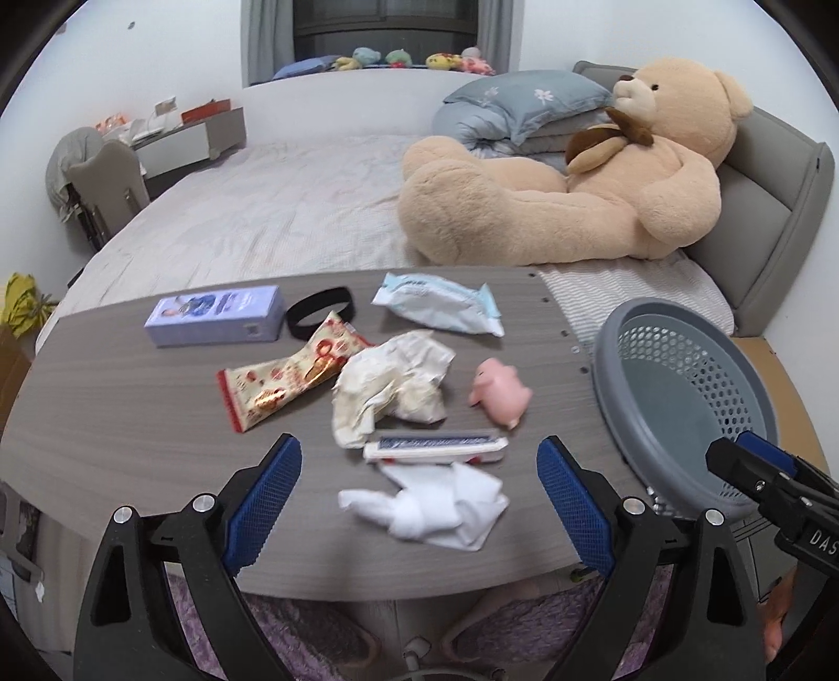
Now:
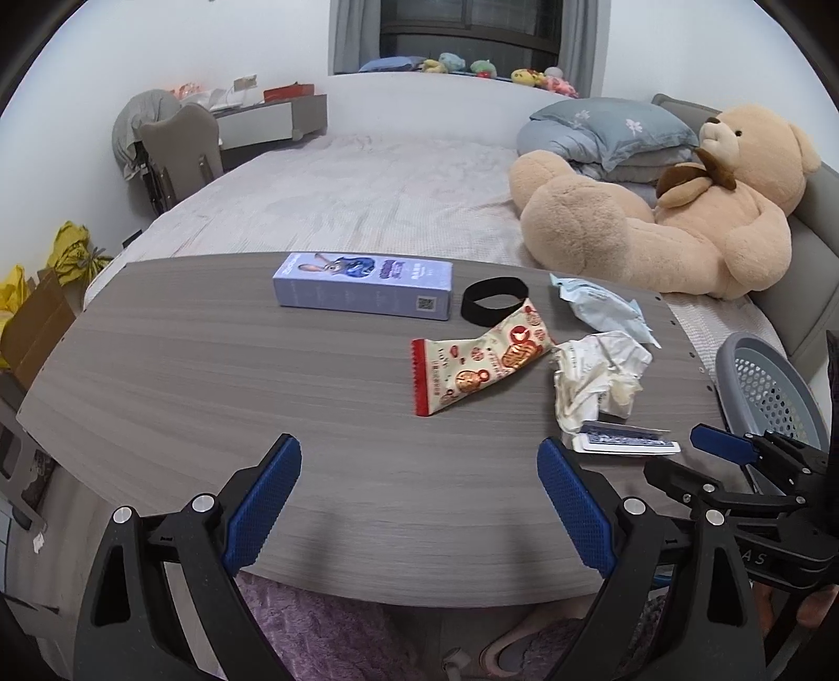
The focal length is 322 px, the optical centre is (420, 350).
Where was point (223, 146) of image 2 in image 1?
[147, 176]
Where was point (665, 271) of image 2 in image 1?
[565, 241]
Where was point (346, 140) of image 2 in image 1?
[263, 150]
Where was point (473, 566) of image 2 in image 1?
[270, 560]
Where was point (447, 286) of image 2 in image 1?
[264, 311]
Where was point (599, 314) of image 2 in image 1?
[427, 310]
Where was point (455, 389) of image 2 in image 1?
[255, 409]
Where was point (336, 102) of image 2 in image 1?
[253, 114]
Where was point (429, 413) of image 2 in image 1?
[243, 430]
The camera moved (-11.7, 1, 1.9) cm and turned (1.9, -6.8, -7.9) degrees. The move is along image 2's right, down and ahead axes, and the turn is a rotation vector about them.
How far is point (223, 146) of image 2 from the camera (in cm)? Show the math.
Match in image 1: (147, 176)
Lens distortion: too large to triangulate
Estimated depth ≈ 112.1 cm
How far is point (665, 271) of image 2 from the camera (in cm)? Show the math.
Match in image 1: (565, 241)
Lens distortion: too large to triangulate
Estimated depth ≈ 46.0 cm
